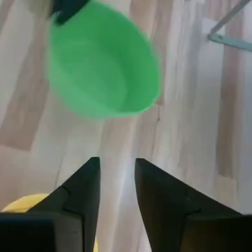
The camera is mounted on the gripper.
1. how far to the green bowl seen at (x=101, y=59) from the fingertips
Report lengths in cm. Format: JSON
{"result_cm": 20.0}
